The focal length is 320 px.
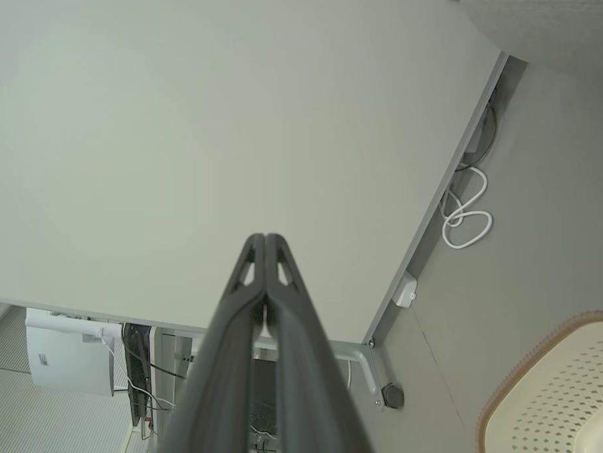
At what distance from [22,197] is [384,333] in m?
1.107

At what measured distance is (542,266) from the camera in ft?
1.934

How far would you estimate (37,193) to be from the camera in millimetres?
694

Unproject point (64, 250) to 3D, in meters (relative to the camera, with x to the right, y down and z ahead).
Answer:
(-0.628, 0.064, 0.783)

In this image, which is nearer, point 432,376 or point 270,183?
point 270,183

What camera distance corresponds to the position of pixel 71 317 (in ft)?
3.161

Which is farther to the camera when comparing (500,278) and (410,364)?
(410,364)

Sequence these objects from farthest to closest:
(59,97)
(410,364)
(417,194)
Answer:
(410,364)
(417,194)
(59,97)

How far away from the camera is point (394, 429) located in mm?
945

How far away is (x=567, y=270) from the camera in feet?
1.785

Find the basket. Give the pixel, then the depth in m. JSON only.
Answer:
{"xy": [573, 388], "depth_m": 0.421}

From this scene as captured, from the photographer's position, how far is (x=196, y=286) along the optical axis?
88.3cm

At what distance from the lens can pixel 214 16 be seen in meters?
0.563

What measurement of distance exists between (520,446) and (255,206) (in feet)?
2.064

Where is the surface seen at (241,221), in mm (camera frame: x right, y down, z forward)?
(-150, -13, 789)

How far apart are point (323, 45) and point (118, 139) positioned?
1.533 ft

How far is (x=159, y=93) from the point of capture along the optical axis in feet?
2.031

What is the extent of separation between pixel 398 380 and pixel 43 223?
106.3 cm
